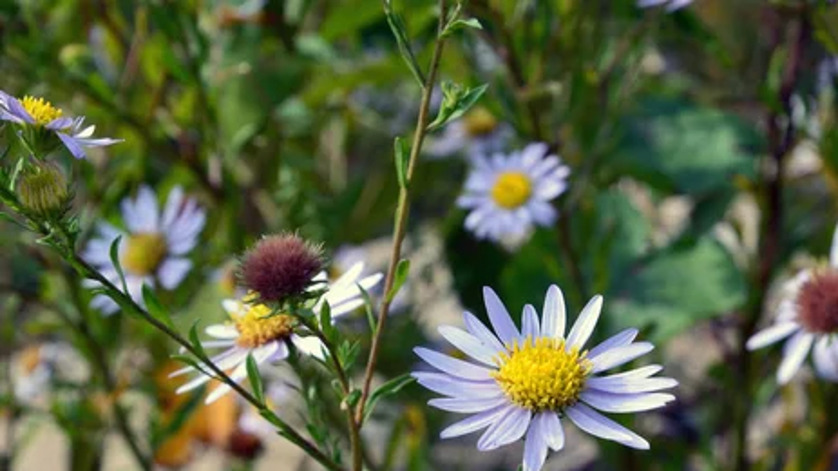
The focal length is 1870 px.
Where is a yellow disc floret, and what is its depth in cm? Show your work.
Pixel: (542, 374)
Opposite edges: (496, 370), (587, 379)
Span in the image = sqrt((587 - 496)^2 + (379 - 370)^2) = 91 px
Actual span ≈ 1.2 cm
Distance from the camera = focal length * actual span / span in the image = 1870 * 1.2 / 91 = 24.7 cm
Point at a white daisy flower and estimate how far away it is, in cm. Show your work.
Pixel: (540, 379)
Opposite edges: (417, 372), (674, 384)
Span in the image = sqrt((674 - 417)^2 + (384 - 372)^2) = 257 px
Actual span ≈ 3.4 cm
Distance from the camera = focal length * actual span / span in the image = 1870 * 3.4 / 257 = 24.7 cm
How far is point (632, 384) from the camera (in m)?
0.248
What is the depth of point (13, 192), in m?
0.229
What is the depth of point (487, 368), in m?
0.257
